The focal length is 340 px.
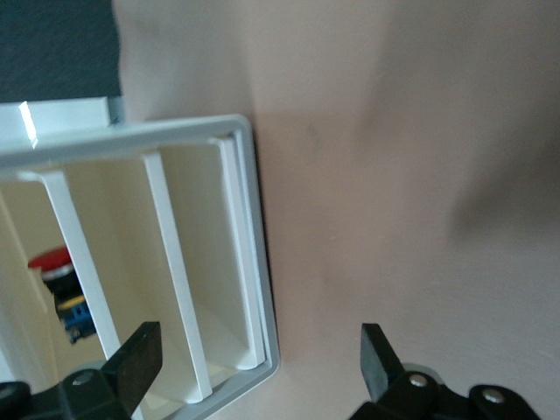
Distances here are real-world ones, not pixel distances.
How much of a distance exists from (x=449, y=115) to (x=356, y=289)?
13.8 cm

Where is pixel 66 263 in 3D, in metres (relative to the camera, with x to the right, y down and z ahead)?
(-0.171, 0.040, 0.267)

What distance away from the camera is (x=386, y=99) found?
7.46 inches

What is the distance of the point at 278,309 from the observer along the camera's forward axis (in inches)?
14.11

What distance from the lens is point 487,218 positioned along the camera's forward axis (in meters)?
0.162

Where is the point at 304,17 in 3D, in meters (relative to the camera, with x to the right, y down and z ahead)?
(0.014, -0.129, 0.223)

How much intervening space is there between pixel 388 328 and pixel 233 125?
0.202 metres

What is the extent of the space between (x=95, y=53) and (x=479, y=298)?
26.46 inches

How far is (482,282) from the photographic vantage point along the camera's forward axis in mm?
172

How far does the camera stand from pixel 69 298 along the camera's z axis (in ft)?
0.889

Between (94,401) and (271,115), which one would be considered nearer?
(94,401)

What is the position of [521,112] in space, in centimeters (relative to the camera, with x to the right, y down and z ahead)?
(9.9, -4.2, 14.0)

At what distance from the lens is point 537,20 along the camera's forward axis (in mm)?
129

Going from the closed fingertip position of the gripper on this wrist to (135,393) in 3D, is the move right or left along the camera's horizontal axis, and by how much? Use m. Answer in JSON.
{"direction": "left", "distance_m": 0.045}

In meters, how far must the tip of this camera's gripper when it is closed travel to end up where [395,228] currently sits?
0.105

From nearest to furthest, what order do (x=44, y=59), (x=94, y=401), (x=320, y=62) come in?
(x=94, y=401) < (x=320, y=62) < (x=44, y=59)

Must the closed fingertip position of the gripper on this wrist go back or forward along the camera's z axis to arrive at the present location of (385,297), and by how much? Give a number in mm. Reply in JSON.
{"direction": "forward", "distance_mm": 65}

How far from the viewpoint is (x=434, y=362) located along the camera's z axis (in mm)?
210

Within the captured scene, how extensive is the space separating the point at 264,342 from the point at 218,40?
1.015 ft

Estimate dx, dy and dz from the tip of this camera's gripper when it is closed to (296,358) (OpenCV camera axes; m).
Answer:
(0.024, 0.089, 0.190)

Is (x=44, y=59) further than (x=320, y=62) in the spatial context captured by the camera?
Yes

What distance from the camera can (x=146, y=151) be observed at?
0.832 ft

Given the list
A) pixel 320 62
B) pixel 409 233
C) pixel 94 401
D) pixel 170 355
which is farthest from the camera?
pixel 170 355

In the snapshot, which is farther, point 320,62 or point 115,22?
point 115,22

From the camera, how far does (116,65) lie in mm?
608

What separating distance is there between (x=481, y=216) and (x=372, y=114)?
3.25 inches

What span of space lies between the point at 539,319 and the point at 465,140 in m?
0.090
